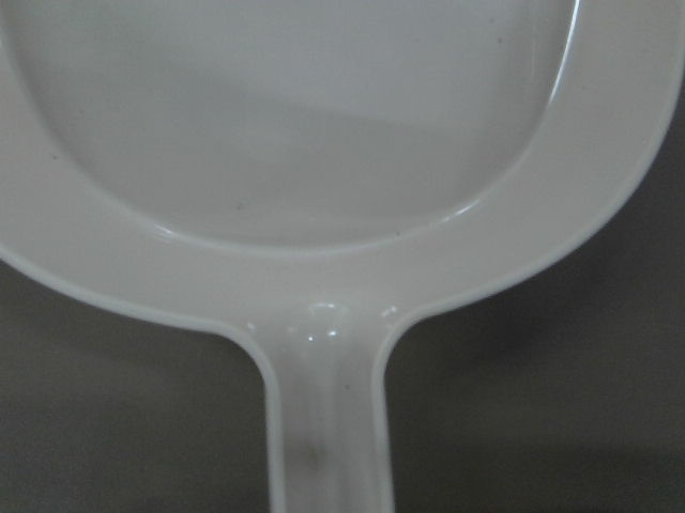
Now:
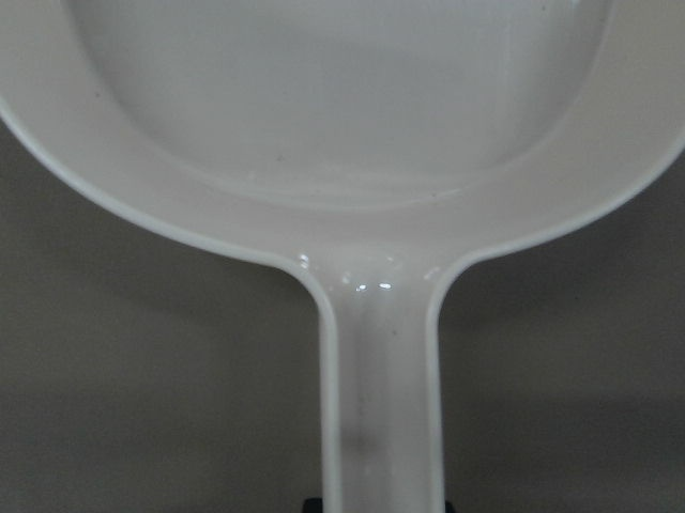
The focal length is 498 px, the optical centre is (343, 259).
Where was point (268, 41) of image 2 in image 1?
out of view
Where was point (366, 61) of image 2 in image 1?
out of view
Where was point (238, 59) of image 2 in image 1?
out of view
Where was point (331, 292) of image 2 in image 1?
moved
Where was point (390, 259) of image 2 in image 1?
moved
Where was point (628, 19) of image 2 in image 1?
out of view
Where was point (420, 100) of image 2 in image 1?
out of view
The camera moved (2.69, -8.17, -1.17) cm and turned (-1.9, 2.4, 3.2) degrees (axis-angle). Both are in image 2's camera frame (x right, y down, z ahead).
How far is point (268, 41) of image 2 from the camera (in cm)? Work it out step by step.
Match in image 1: out of view, so can't triangulate
Estimated depth: about 16.9 cm
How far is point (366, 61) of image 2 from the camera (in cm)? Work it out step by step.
Match in image 1: out of view, so can't triangulate
Estimated depth: about 17.4 cm
